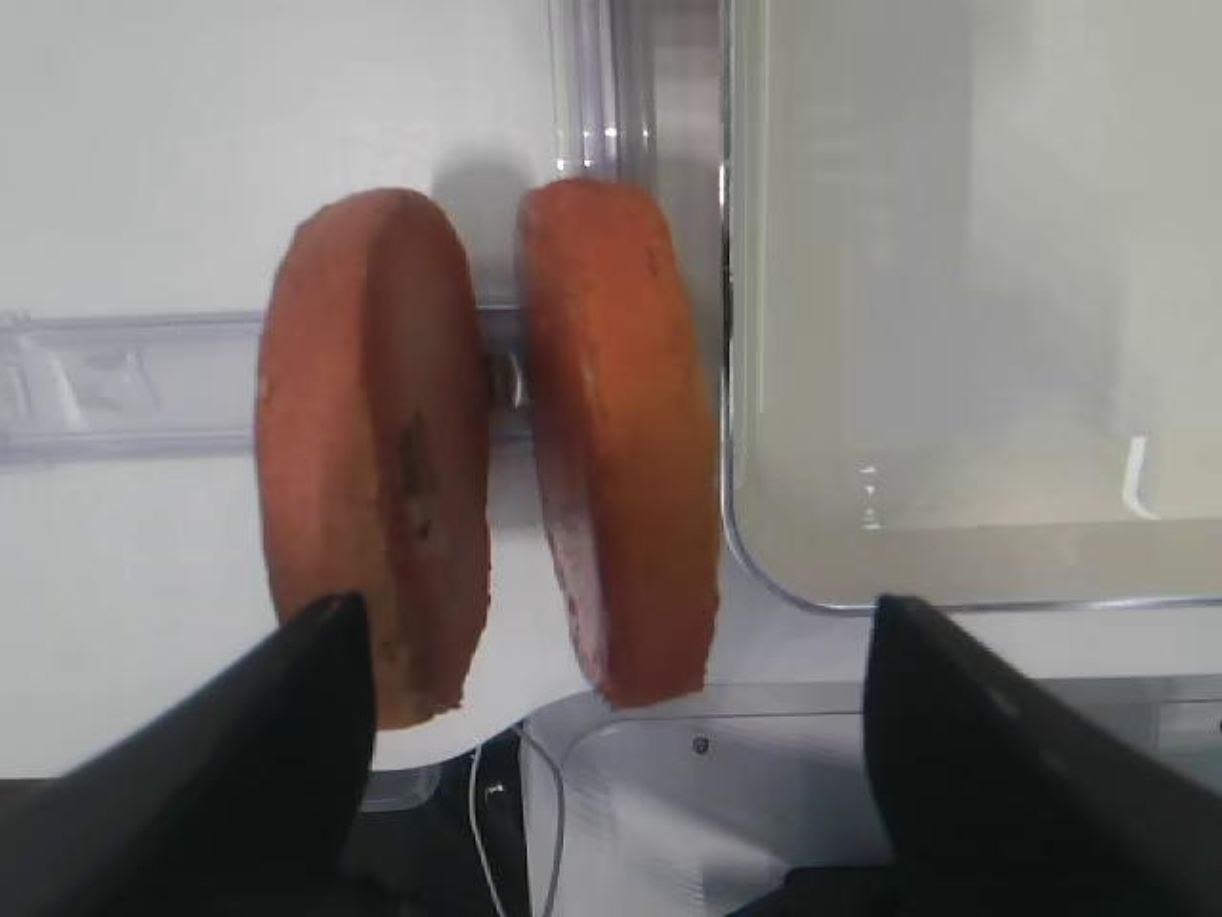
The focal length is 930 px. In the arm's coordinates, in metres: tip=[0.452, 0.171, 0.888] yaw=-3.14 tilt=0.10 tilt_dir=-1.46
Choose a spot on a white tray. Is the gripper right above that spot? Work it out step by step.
White tray: pixel (739, 383)
Where the gripper would land: (620, 586)
Offset right in the picture ≈ 0.028 m
Offset up in the picture ≈ 0.009 m
Picture right, in the arm's axes = (cos(yaw), sin(yaw)) = (cos(-3.14), sin(-3.14)) = (-1.000, -0.002)
Picture up, in the arm's axes = (-sin(yaw), cos(yaw)) = (0.002, -1.000)
Move = offset right · picture right + offset up · picture up = 0.028 · (-1.000, -0.002) + 0.009 · (0.002, -1.000) = (-0.028, -0.009) m
Target = tip + move = (0.452, 0.171) + (-0.028, -0.009) = (0.424, 0.162) m
Distance to move = √((-0.028)² + (-0.009)²) = 0.029 m
Lined up (within 0.02 m)? 0.029 ≥ 0.02, so no
